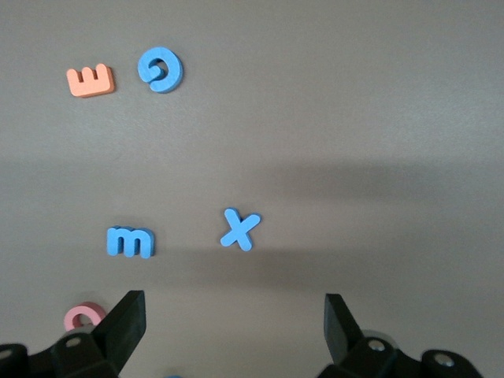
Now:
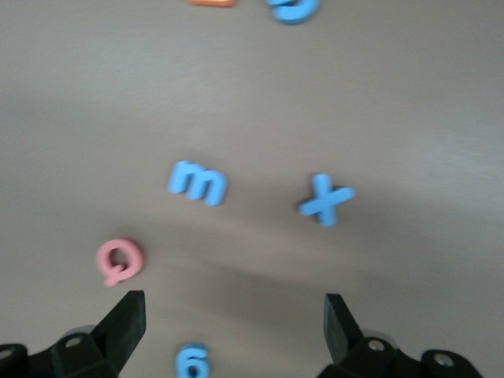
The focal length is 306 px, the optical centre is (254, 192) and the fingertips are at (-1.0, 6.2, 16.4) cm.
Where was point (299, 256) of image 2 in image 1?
[233, 281]
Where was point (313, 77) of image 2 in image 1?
[199, 130]
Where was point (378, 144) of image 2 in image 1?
[270, 171]
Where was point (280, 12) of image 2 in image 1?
[156, 86]
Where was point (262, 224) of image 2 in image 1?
[194, 262]
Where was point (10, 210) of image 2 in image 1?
out of view
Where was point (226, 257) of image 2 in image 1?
[172, 297]
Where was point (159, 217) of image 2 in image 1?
[107, 279]
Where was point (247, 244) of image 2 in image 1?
[186, 282]
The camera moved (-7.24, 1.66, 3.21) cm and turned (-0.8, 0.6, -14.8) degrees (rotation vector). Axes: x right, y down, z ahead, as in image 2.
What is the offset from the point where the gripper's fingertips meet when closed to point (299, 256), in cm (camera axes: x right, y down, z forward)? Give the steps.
In image 1: (233, 281)
Lens distortion: small
Without the rotation = (233, 281) rotated by (0.8, -0.6, 14.8) degrees = (208, 268)
Shift in x = 208 − 299 = -91 px
Pixels from centre = 208 − 254 = -46 px
Depth = (focal length × move right − pixels from centre × move ahead) ÷ shift = (306 × (-7.24) − (-46) × 3.21) ÷ (-91) = (-2215.44 − (-147.66)) ÷ (-91) = -2067.78 ÷ (-91) = 22.7 cm
Right of the camera = (x − centre x) × depth ÷ focal length = (299 − 254) × 22.7 ÷ 306 = 3.3 cm
Down from the camera = (y − centre y) × depth ÷ focal length = (256 − 192) × 22.7 ÷ 306 = 4.7 cm
Offset = (right, down, depth) − fingertips = (3.3, 4.7, 22.7) − (-1.0, 6.2, 16.4) = (4.3, -1.5, 6.3) cm
Would the fingertips close on that exact spot? no
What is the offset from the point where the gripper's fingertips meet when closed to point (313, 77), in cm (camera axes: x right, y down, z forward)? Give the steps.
In image 1: (199, 130)
Lens distortion: small
Without the rotation = (199, 130) rotated by (0.8, -0.6, 14.8) degrees = (214, 113)
Shift in x = 214 − 313 = -99 px
Pixels from centre = 214 − 254 = -40 px
Depth = (focal length × move right − pixels from centre × move ahead) ÷ shift = (306 × (-7.24) − (-40) × 3.21) ÷ (-99) = (-2215.44 − (-128.4)) ÷ (-99) = -2087.04 ÷ (-99) = 21.1 cm
Right of the camera = (x − centre x) × depth ÷ focal length = (313 − 254) × 21.1 ÷ 306 = 4.1 cm
Down from the camera = (y − centre y) × depth ÷ focal length = (77 − 192) × 21.1 ÷ 306 = -7.9 cm
Offset = (right, down, depth) − fingertips = (4.1, -7.9, 21.1) − (-1.0, 6.2, 16.4) = (5.1, -14.1, 4.7) cm
Would the fingertips close on that exact spot? no
